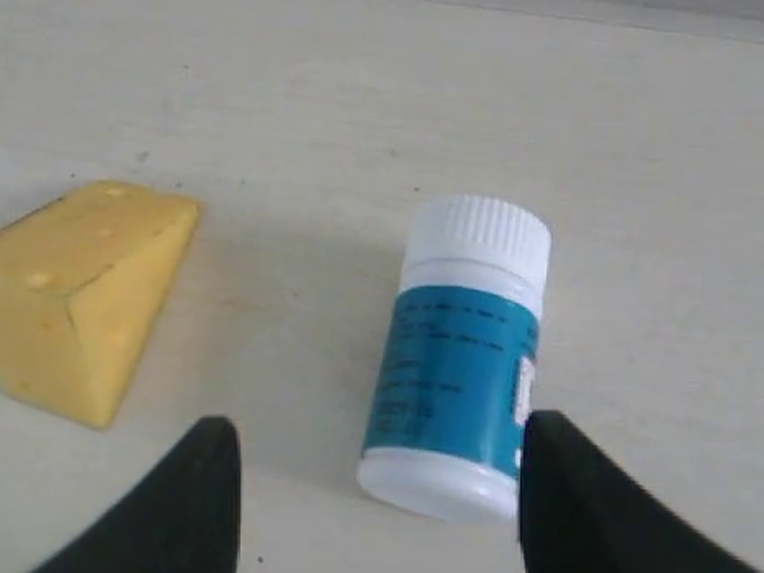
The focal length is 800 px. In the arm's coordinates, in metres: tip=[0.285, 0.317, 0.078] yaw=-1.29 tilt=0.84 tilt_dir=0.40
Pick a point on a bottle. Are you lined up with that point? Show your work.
Bottle: at (450, 398)
Spot straight below the gripper: (420, 548)
Gap right in the image: about 0.009 m
Gap up in the image: about 0.024 m
Image right, in the arm's axes = (cos(yaw), sin(yaw)) = (cos(-1.29), sin(-1.29)) = (0.277, -0.961)
Image up, in the arm's axes = (-sin(yaw), cos(yaw)) = (0.961, 0.277)
Move = gap right * image right + gap up * image up = 0.009 * (0.277, -0.961) + 0.024 * (0.961, 0.277) = (0.026, -0.002) m
Goal = tip + move = (0.285, 0.317) + (0.026, -0.002) = (0.311, 0.315) m
Distance to move = sqrt(0.026^2 + (-0.002)^2) = 0.026 m
Lined up (within 0.02 m)? 0.026 >= 0.02, so no
